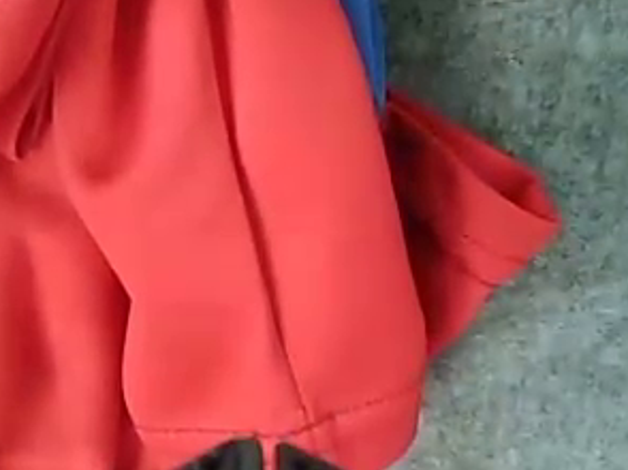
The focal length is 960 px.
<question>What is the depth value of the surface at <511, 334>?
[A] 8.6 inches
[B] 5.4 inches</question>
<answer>[A] 8.6 inches</answer>
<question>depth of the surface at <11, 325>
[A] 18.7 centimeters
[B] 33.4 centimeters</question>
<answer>[A] 18.7 centimeters</answer>
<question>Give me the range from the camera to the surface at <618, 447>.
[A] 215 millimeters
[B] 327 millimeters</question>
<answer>[A] 215 millimeters</answer>
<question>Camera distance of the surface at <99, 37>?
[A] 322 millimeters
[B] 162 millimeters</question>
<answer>[B] 162 millimeters</answer>
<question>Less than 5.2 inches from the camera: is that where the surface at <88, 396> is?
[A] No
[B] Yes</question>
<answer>[A] No</answer>
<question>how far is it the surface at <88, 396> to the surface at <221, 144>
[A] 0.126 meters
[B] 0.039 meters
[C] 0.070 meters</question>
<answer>[C] 0.070 meters</answer>
